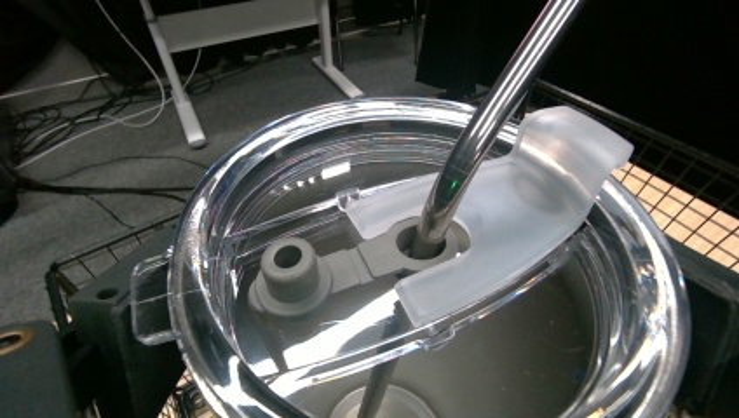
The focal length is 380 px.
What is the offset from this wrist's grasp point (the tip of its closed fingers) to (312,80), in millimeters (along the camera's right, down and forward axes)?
(-304, -673, 1843)

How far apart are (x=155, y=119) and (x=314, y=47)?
985 mm

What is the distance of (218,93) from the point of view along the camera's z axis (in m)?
1.878

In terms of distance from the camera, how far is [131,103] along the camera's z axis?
1799 millimetres

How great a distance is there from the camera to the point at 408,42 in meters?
2.272

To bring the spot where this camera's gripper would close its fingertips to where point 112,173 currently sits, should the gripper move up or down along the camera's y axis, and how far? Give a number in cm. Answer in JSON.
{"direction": "up", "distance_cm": 14.7}

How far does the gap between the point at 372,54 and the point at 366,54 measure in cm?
3.0

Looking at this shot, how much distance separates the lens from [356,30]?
94.34 inches

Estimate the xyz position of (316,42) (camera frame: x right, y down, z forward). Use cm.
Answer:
(-31.3, -98.0, 221.5)

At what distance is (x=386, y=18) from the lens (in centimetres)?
236.4

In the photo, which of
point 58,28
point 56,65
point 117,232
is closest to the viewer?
point 117,232

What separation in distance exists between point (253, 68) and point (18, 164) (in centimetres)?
111.5

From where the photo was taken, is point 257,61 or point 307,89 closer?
point 307,89

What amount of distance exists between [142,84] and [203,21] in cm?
48.0

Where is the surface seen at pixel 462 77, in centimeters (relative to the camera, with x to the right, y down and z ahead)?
(35.9, -51.0, 145.7)

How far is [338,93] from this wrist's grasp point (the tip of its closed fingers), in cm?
185.0

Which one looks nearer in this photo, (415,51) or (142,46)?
(142,46)

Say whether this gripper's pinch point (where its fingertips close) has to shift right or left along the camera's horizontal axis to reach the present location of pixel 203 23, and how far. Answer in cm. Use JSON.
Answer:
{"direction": "left", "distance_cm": 73.9}

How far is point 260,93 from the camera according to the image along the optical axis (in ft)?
6.132

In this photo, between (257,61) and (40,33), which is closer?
(40,33)

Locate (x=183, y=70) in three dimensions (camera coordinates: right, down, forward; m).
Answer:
(-0.920, -0.689, 1.864)

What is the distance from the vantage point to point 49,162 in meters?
1.489

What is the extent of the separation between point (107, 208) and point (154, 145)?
362 mm

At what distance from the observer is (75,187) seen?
1381mm

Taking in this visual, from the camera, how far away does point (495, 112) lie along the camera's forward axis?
6.8 centimetres

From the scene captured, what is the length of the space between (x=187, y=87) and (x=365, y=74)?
2.983 ft

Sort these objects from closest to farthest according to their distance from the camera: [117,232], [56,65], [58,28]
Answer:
[117,232] → [58,28] → [56,65]
